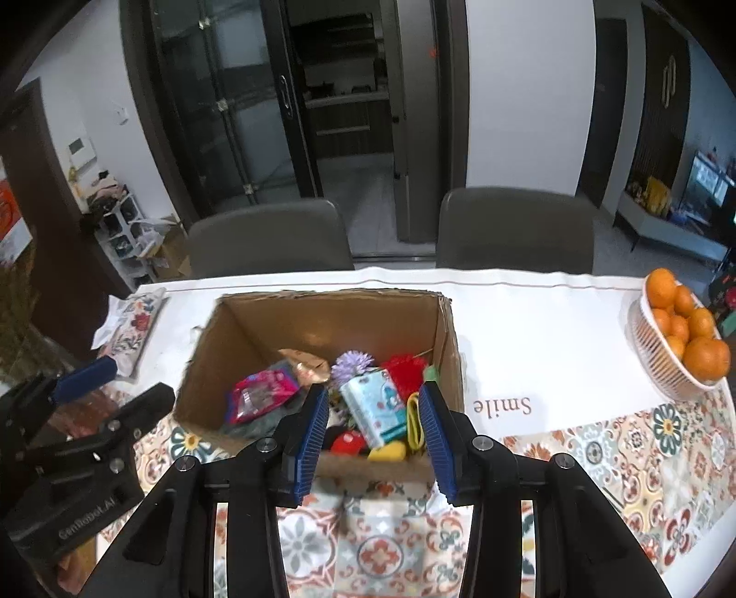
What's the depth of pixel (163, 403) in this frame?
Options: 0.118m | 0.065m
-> 0.118m
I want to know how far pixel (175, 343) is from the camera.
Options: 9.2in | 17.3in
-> 17.3in
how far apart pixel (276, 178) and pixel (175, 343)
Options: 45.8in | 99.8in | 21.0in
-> 45.8in
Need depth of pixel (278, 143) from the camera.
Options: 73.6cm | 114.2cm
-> 114.2cm
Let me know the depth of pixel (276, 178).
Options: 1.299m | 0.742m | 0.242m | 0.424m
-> 1.299m
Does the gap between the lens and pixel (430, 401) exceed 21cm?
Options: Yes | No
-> No
